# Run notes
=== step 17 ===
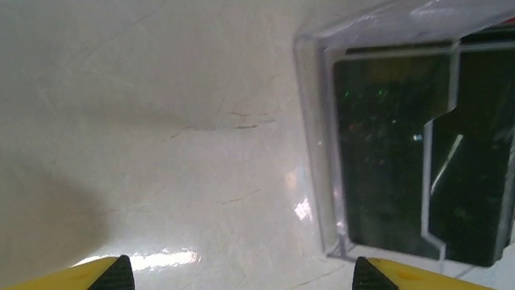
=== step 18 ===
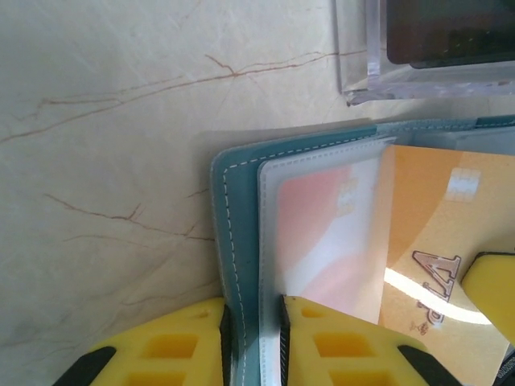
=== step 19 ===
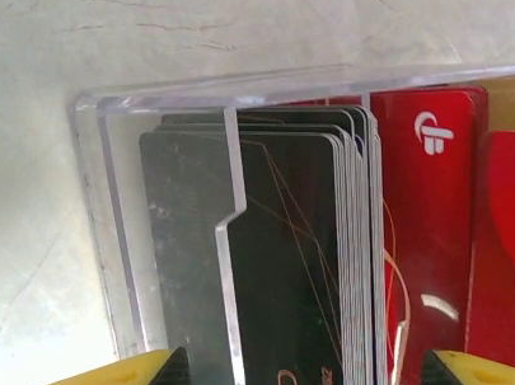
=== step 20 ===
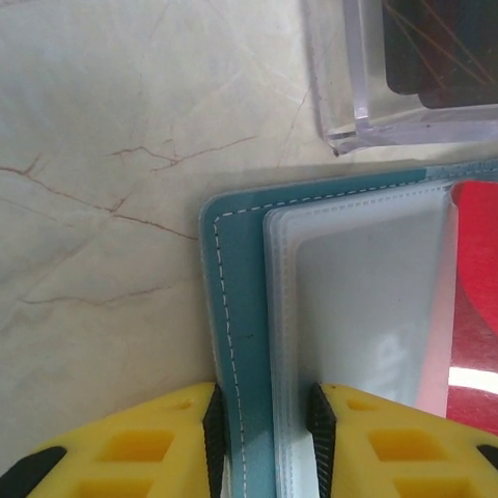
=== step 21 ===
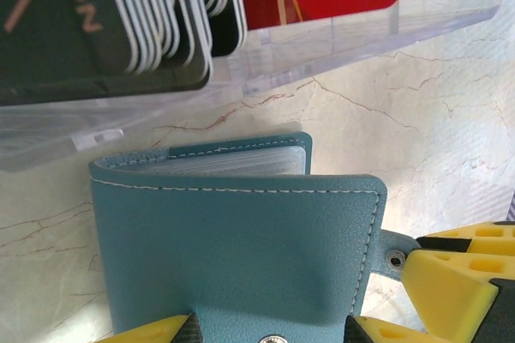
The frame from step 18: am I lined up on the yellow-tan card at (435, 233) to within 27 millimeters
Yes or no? no
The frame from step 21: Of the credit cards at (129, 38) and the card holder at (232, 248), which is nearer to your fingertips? the card holder
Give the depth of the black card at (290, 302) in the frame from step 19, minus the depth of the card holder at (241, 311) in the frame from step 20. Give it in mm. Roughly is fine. 34 millimeters
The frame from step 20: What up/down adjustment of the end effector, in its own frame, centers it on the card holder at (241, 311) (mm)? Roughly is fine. up 24 millimeters
